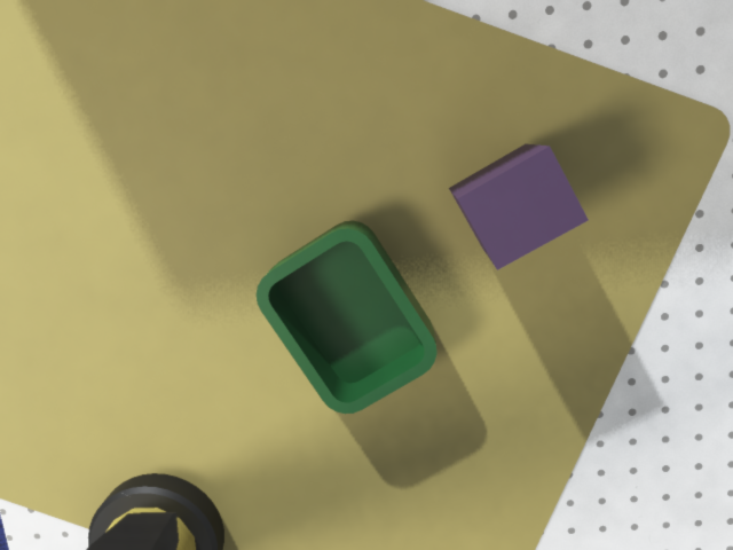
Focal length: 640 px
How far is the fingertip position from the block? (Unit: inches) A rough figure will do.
10 in
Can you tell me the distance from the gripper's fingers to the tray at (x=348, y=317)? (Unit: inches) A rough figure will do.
12 in
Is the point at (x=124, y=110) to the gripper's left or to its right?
left
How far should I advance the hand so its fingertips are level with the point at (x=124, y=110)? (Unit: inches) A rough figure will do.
12 in
